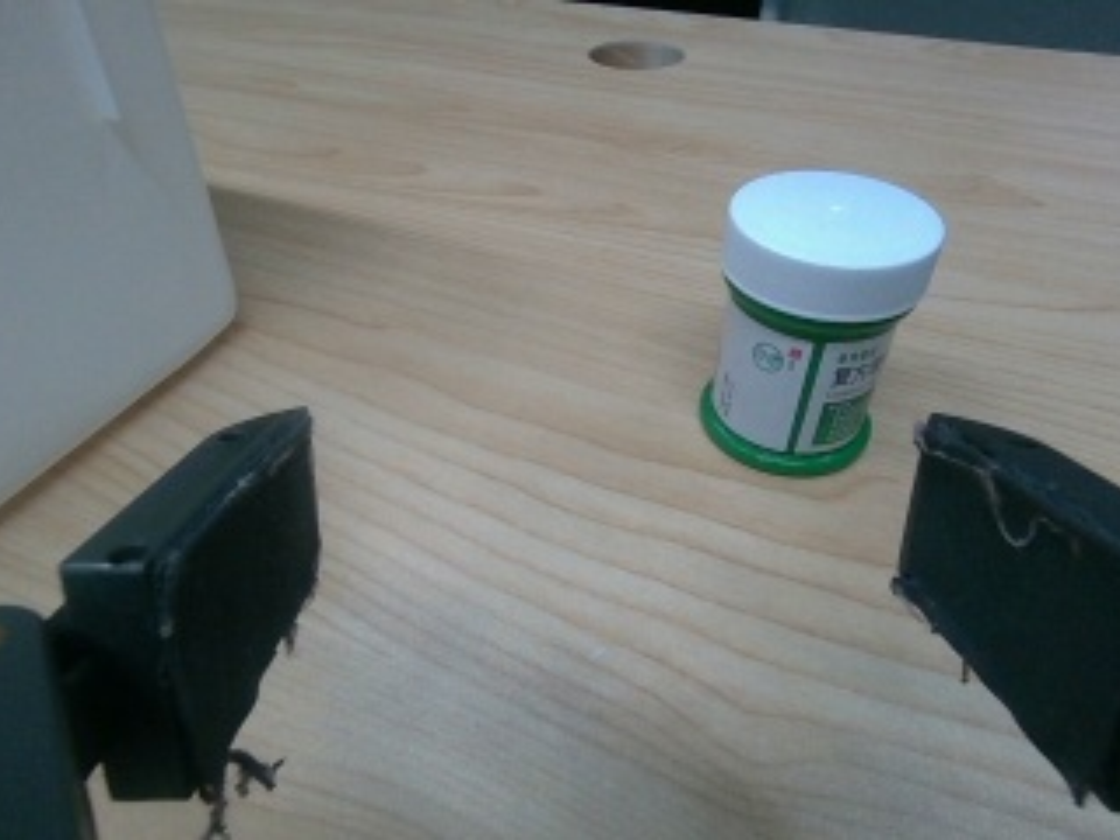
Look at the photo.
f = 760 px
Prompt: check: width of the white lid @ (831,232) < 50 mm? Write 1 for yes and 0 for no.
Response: 1

